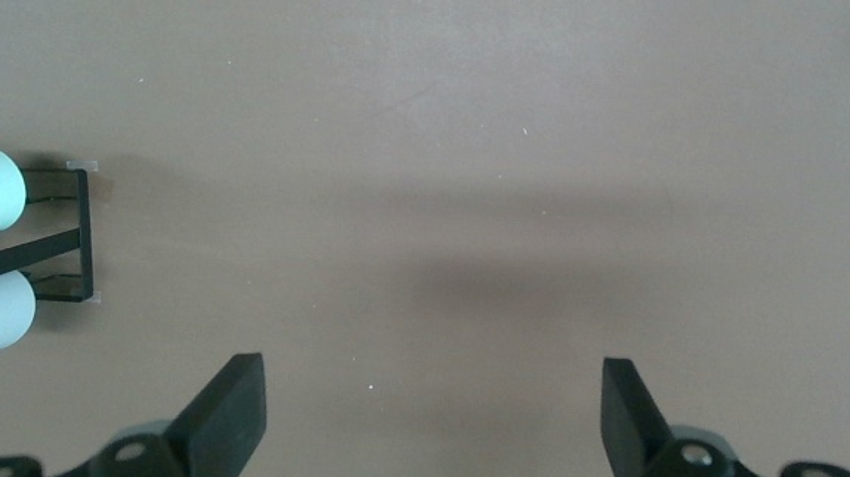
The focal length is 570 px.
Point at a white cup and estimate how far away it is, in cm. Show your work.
Position in the image: (11, 177)
Opposite edges: (13, 163), (13, 223)
Size in the image = 223 - 163 = 60 px
Actual size ~ 5.1 cm
Distance from the camera = focal length * actual size / size in the image = 570 * 5.1 / 60 = 48.5 cm
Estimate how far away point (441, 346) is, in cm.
56.4
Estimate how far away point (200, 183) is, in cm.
55.4
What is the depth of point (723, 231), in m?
0.542
